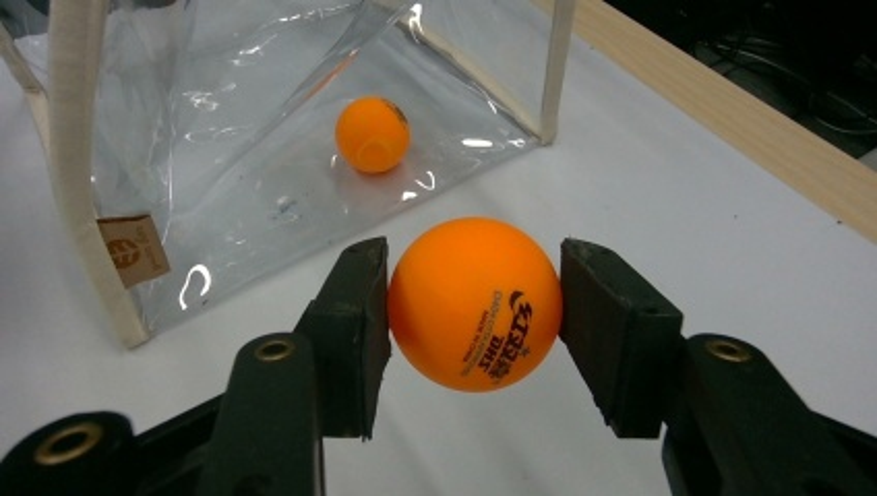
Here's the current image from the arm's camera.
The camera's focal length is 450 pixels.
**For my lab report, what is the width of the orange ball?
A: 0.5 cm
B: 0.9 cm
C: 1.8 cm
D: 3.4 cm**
D

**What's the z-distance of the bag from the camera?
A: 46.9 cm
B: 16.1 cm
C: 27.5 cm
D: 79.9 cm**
C

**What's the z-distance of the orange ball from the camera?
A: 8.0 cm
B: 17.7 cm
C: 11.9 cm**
A

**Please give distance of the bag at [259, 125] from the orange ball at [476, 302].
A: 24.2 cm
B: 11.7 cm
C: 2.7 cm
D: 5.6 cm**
A

